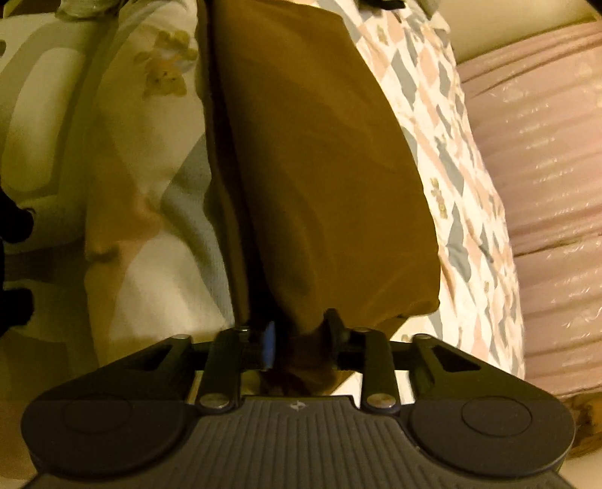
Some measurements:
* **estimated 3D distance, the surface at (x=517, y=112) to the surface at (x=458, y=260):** 172.9cm.
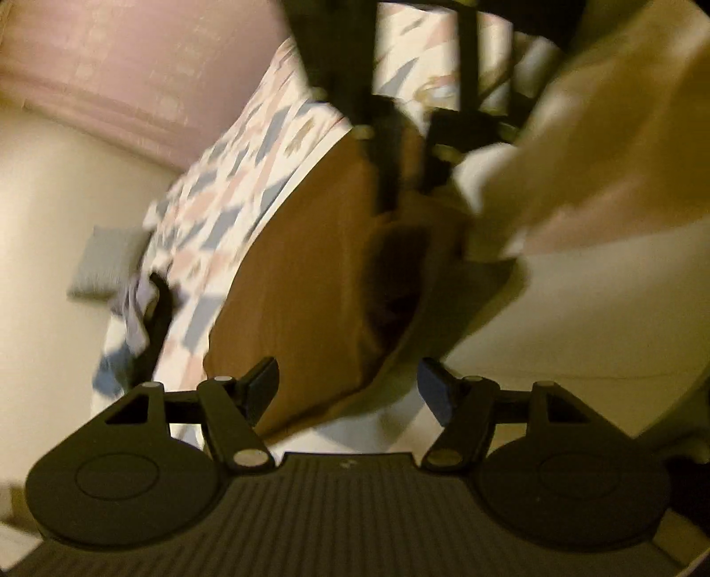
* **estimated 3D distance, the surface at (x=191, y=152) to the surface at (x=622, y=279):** 240.6cm.
